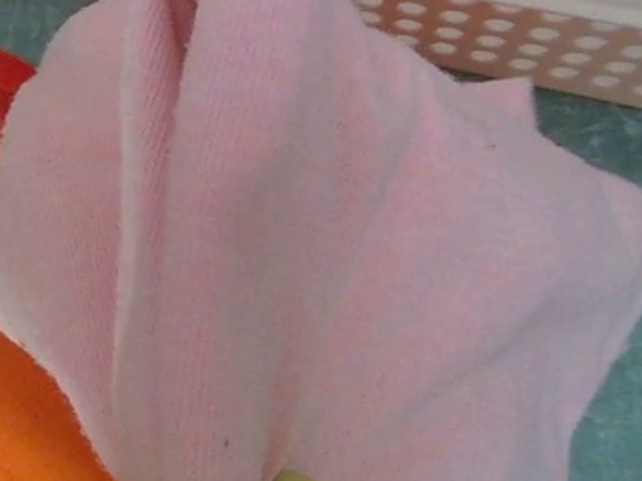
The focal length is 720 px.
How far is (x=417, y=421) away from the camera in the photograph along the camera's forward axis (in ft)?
0.41

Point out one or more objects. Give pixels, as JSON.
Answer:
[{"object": "light pink cloth t-shirt", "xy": [373, 289]}]

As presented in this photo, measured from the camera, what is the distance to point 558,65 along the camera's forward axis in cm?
27.2

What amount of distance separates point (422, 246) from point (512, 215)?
24mm

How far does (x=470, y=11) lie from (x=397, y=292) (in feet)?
0.49

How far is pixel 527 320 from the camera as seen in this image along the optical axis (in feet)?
0.47

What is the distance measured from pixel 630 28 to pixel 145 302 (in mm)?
202

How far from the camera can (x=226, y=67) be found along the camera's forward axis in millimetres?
68

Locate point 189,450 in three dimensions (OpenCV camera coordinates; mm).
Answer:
(-12, 20, 66)

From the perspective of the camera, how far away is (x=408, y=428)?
0.12 m

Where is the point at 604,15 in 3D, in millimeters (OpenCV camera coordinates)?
(81, -65, 222)

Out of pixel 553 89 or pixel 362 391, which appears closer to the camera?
pixel 362 391

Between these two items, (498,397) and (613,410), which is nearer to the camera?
(498,397)

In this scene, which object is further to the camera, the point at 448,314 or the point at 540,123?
the point at 540,123

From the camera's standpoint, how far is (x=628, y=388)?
11.20 inches

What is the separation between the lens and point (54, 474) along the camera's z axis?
0.685ft

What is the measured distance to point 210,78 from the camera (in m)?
0.07
